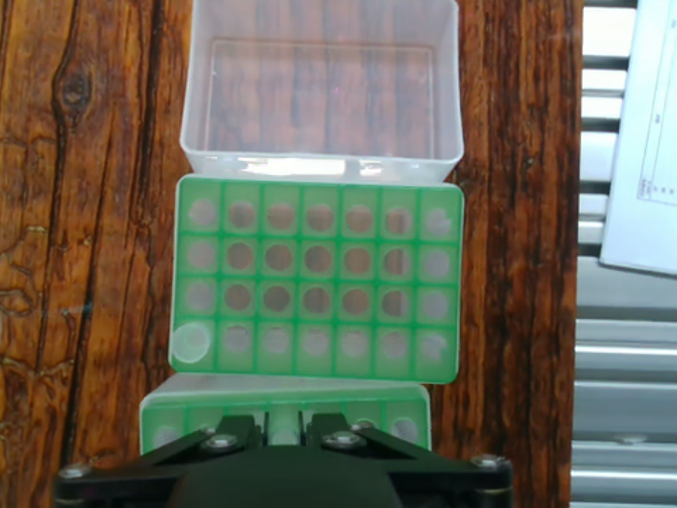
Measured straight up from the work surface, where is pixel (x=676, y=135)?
0 mm
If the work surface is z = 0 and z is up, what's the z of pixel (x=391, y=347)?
136 mm
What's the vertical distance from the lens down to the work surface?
404 mm
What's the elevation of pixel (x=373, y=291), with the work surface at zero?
136 mm
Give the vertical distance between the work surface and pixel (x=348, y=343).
137 mm
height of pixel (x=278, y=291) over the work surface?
136 mm
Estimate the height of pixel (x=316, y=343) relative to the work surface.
137 mm
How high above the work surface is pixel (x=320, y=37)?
68 mm
